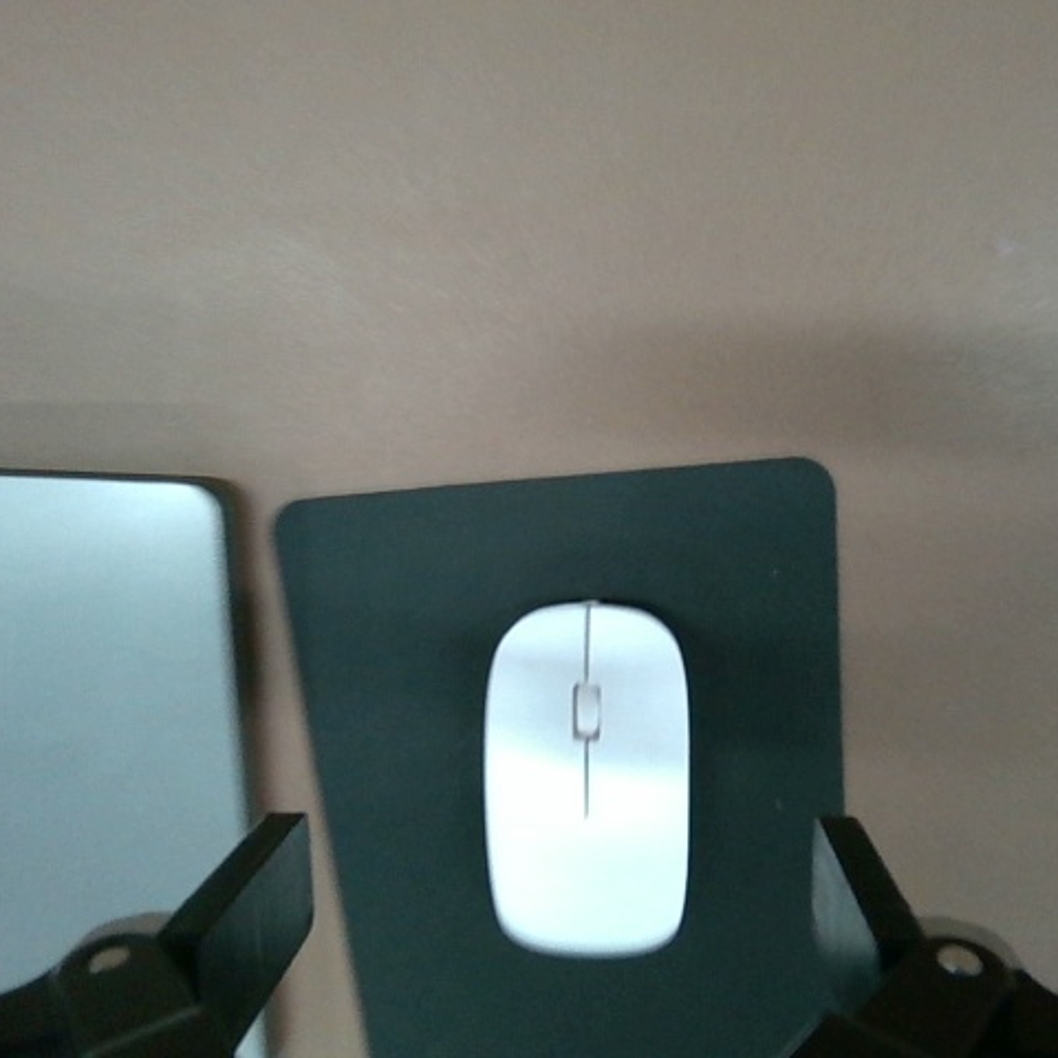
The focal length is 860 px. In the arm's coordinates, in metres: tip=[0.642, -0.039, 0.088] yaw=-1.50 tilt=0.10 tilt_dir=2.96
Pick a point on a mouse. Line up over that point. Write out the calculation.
Mouse: pixel (587, 776)
Going straight down, the gripper lands at: (585, 711)
Error right in the image ≈ 0.000 m
Error up in the image ≈ -0.020 m
Image right, in the arm's axes = (cos(yaw), sin(yaw)) = (cos(-1.50), sin(-1.50)) = (0.071, -0.997)
Image up, in the arm's axes = (-sin(yaw), cos(yaw)) = (0.997, 0.071)
Move = error right × image right + error up × image up = 0.000 × (0.071, -0.997) + (-0.020) × (0.997, 0.071) = (-0.020, -0.001) m
Target = tip + move = (0.642, -0.039) + (-0.020, -0.001) = (0.622, -0.040) m
Length of the move = √((-0.020)² + (-0.001)²) = 0.02002 m
Already lined up (within 0.02 m)? 0.02002 ≥ 0.02, so no
